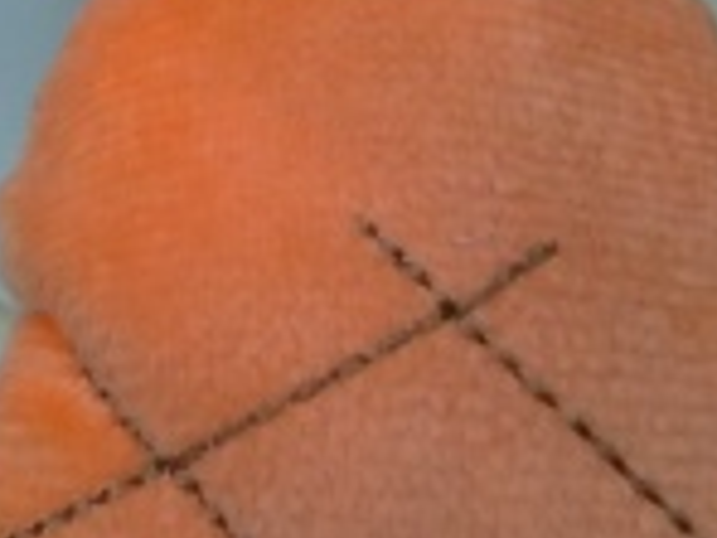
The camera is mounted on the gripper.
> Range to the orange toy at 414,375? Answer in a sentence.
It's roughly 0.066 m from the lens.
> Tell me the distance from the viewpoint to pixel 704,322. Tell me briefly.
Roughly 0.070 m.
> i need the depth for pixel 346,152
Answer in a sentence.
I'd estimate 0.070 m.
